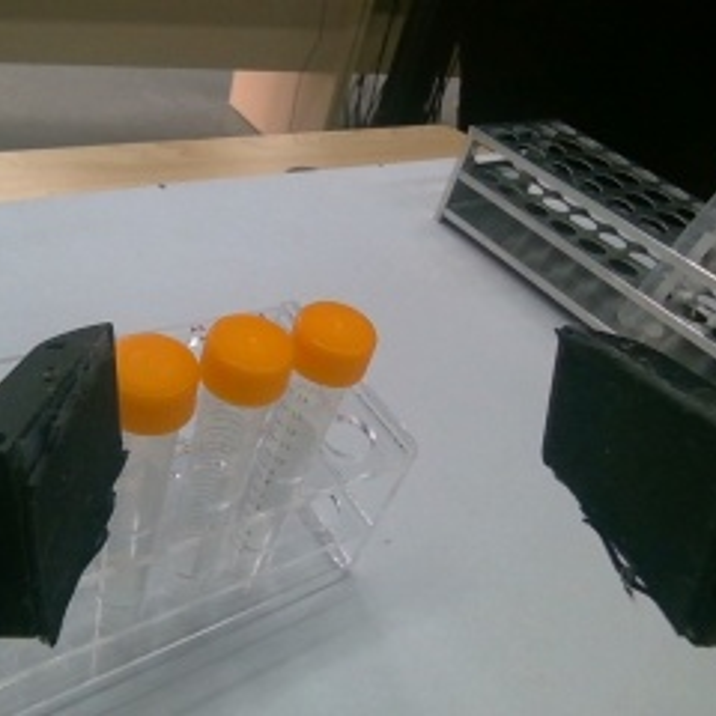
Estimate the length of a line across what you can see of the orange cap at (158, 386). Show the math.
Actual size ≈ 2.1 cm
Endpoints: (158, 335), (158, 434)
Apparent size = 434 - 335 = 99 px
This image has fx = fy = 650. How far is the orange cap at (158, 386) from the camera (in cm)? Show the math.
Depth = focal length × actual size / apparent size = 650 × 2.1 / 99 = 13.8 cm
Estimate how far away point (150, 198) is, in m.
0.421
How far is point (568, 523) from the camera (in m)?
0.289
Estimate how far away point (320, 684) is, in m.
0.215
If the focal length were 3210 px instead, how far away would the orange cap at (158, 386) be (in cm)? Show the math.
Depth = focal length × actual size / apparent size = 3210 × 2.1 / 99 = 68.1 cm
